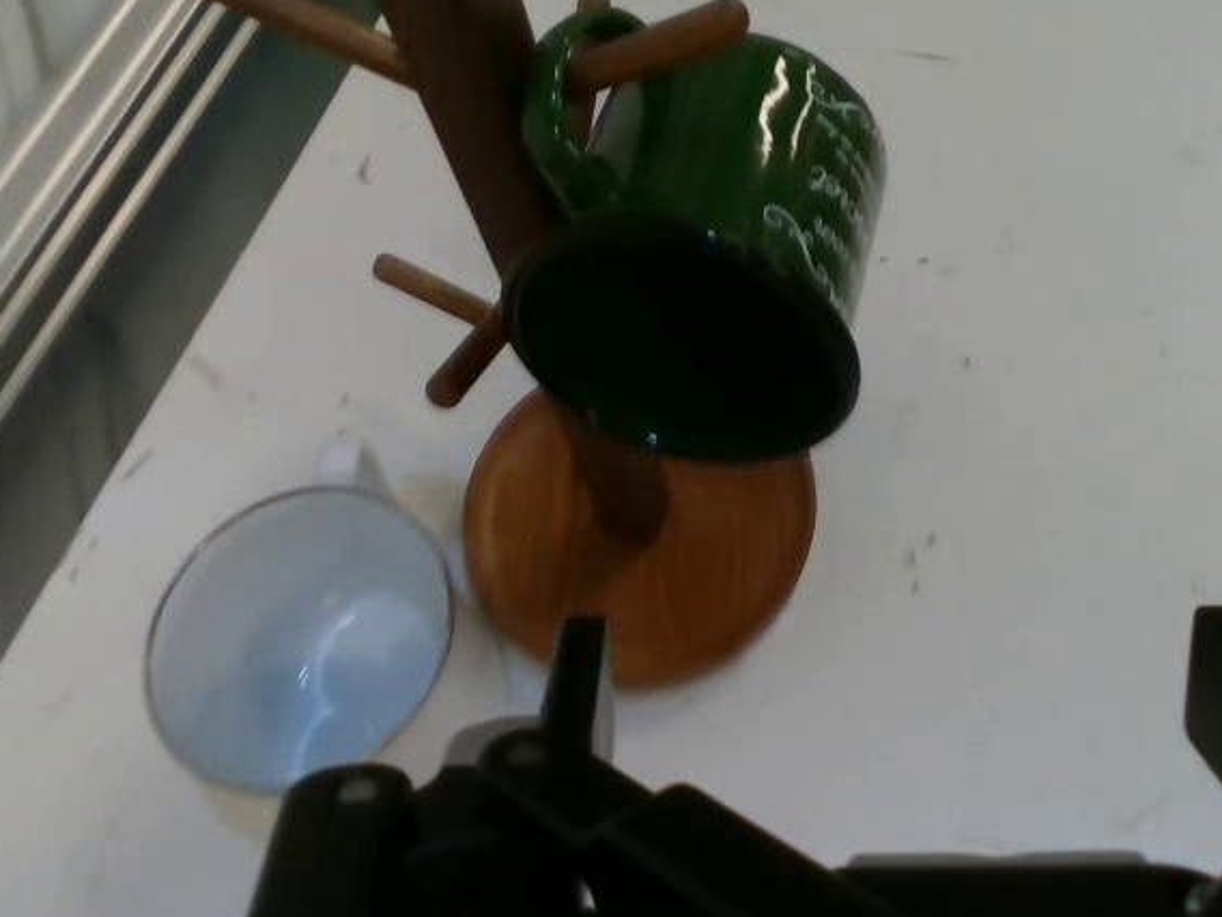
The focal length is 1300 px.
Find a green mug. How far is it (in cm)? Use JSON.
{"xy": [708, 233], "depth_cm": 28.8}
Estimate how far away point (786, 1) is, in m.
0.69
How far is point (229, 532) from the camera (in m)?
0.47
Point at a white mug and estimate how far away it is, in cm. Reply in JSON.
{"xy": [300, 631], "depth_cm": 53.6}
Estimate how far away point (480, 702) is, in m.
0.49
